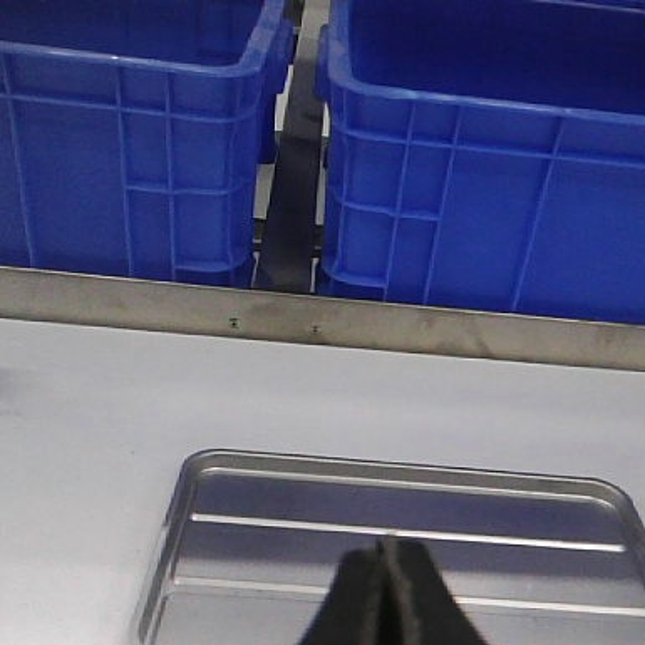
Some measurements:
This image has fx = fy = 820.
> Does pushing the gripper 46 centimetres ahead make its fingertips overshoot the tray at pixel (548, 560)?
A: No
B: Yes
B
> Would moving right or moving left take the gripper toward the tray at pixel (548, 560)?
A: left
B: right
B
